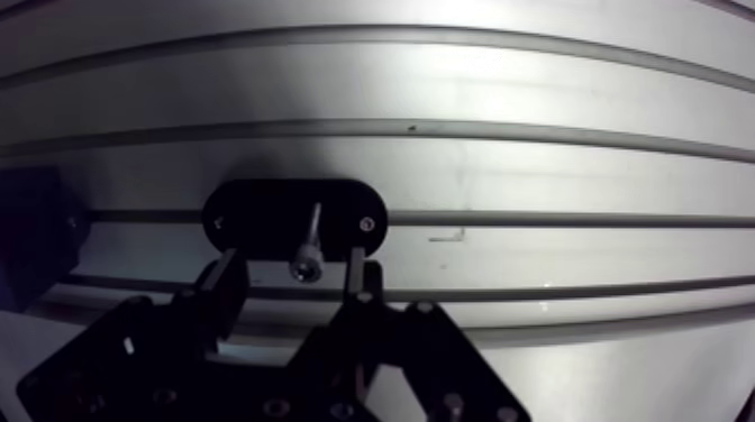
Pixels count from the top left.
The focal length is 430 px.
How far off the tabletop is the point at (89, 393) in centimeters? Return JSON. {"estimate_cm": 15.8}
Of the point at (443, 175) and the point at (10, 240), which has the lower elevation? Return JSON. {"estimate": "point at (443, 175)"}
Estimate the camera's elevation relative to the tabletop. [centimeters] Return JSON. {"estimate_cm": 22.5}
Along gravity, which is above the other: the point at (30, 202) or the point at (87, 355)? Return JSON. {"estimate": "point at (87, 355)"}
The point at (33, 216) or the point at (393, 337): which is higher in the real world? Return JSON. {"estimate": "point at (393, 337)"}
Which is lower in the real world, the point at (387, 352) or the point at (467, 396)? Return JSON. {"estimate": "point at (387, 352)"}
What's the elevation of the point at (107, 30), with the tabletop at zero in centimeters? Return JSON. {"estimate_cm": 0.0}
